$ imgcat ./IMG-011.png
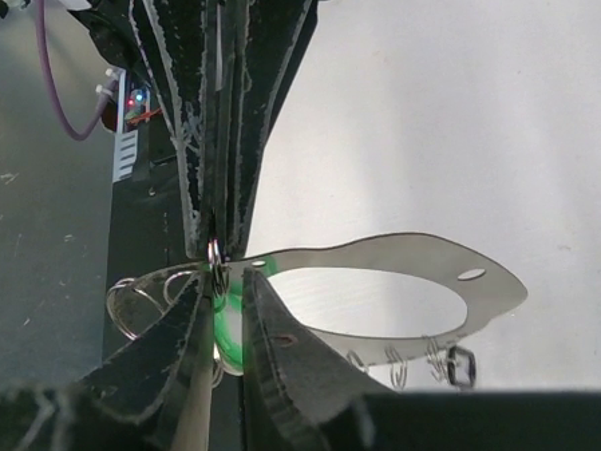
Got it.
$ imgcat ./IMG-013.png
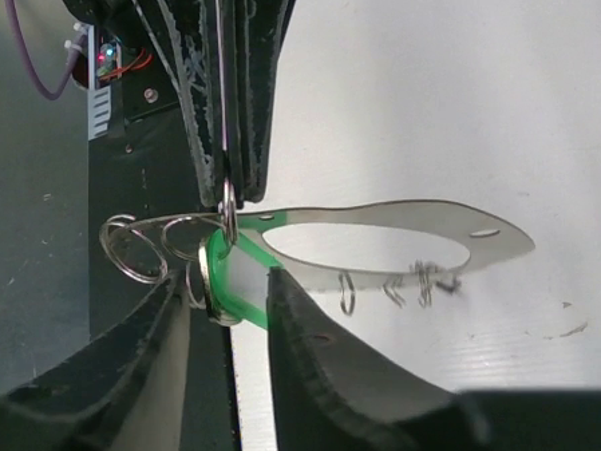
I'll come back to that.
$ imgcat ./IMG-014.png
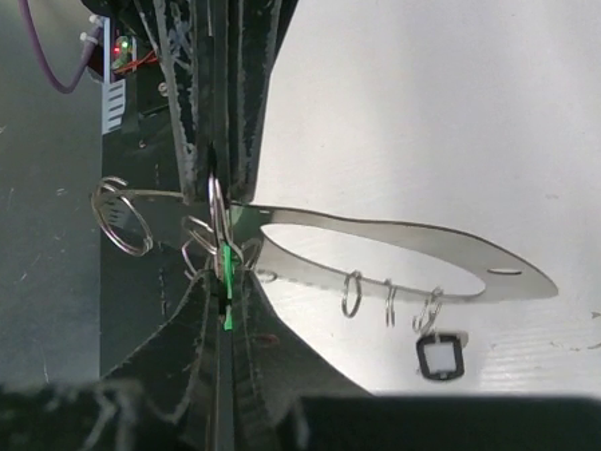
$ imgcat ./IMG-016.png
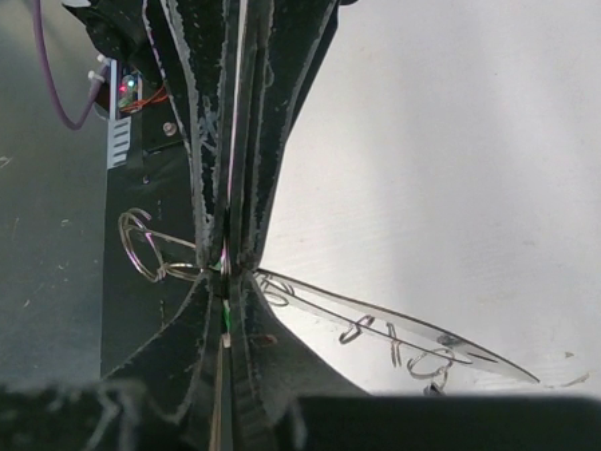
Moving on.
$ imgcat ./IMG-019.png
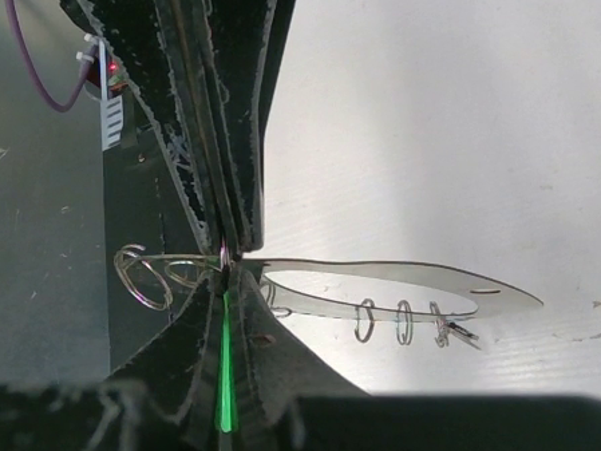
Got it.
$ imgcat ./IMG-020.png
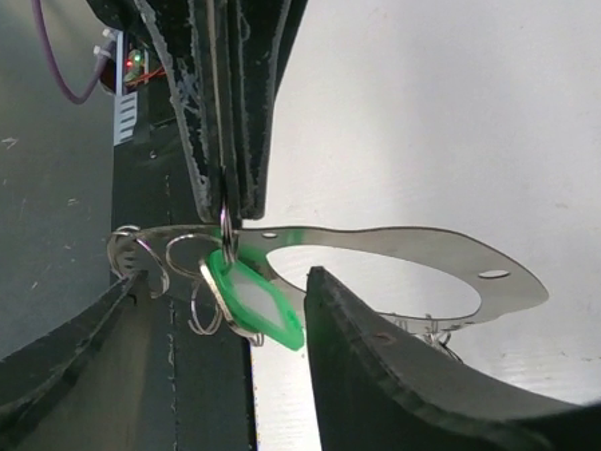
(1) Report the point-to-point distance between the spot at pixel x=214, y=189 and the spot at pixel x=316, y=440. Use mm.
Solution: 318
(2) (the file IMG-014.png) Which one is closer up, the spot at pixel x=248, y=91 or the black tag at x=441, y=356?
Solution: spot at pixel x=248, y=91
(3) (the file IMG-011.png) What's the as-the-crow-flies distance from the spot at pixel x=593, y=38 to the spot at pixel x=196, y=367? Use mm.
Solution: 445
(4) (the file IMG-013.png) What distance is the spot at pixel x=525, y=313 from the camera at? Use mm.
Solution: 393
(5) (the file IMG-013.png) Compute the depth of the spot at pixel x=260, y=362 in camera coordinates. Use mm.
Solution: 439
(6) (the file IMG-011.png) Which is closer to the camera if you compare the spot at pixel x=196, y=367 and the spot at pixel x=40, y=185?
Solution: spot at pixel x=196, y=367
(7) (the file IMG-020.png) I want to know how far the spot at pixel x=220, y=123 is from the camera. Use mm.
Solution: 116
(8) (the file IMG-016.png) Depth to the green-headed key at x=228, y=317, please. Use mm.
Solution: 110
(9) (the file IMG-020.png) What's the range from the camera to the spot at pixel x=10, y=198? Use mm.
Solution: 599
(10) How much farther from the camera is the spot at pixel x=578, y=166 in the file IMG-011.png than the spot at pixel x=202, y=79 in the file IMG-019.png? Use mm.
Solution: 303
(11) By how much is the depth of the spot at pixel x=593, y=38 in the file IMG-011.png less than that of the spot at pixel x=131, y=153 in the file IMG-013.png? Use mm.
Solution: 94
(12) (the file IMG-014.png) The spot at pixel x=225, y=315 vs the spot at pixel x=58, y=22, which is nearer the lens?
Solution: spot at pixel x=225, y=315
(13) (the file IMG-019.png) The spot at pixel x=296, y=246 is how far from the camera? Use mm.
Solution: 451
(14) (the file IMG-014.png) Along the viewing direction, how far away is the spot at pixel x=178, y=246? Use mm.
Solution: 477
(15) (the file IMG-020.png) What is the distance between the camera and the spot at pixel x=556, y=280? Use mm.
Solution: 381
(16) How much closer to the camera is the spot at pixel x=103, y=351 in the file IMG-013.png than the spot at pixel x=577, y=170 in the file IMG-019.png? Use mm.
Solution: 299
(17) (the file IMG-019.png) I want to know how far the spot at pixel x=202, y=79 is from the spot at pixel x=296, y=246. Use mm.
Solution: 348
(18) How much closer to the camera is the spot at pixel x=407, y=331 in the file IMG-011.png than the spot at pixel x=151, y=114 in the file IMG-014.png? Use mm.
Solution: 131
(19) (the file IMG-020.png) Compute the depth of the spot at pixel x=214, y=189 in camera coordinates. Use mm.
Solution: 126
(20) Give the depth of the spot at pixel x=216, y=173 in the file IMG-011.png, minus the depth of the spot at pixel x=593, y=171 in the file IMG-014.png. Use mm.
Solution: -258
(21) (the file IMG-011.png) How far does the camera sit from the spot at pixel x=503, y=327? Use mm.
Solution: 385
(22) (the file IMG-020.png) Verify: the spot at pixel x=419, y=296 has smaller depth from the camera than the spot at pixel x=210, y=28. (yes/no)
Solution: No.
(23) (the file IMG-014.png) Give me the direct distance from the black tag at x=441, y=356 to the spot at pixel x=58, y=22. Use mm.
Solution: 544
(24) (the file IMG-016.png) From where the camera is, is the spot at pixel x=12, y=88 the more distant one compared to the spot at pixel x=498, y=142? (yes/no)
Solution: Yes.
